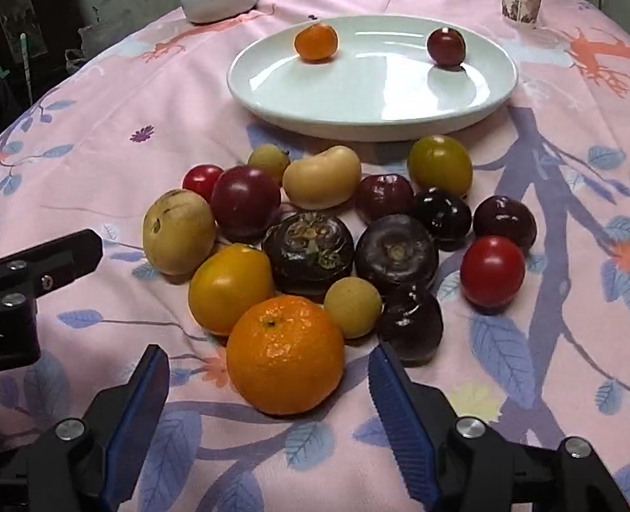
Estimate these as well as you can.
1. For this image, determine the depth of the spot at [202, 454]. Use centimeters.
12.8
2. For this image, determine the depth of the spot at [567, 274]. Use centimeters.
18.0
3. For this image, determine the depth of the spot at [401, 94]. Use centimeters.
30.7
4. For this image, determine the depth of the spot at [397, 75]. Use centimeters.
33.3
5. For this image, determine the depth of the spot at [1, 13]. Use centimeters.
111.1
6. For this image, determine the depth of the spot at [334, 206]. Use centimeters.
21.9
